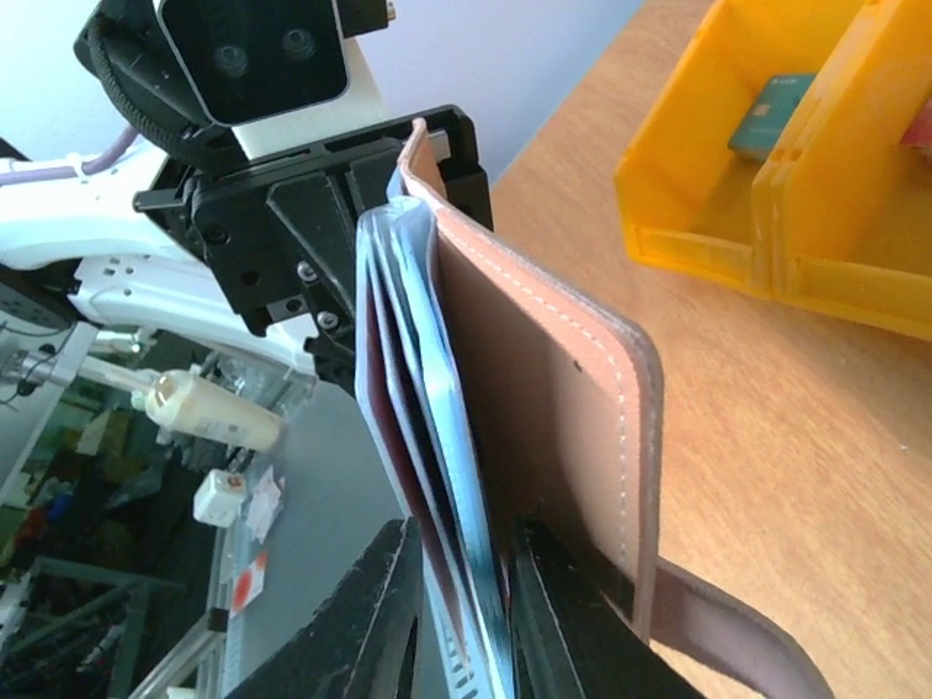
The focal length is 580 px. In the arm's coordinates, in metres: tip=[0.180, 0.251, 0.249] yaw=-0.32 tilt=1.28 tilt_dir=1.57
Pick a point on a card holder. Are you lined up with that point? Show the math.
Card holder: pixel (580, 411)
Where the gripper would land if lowered straight down: (465, 548)
Error right in the image ≈ 0.034 m
Error up in the image ≈ 0.005 m
Image right, in the arm's axes = (cos(yaw), sin(yaw)) = (cos(-0.32), sin(-0.32)) = (0.949, -0.315)
Image up, in the arm's axes = (-sin(yaw), cos(yaw)) = (0.315, 0.949)
Move = error right · image right + error up · image up = 0.034 · (0.949, -0.315) + 0.005 · (0.315, 0.949) = (0.034, -0.006) m
Target = tip + move = (0.180, 0.251) + (0.034, -0.006) = (0.214, 0.245) m
Distance to move = √(0.034² + (-0.006)²) = 0.035 m
Lined up (within 0.02 m)? 0.035 ≥ 0.02, so no
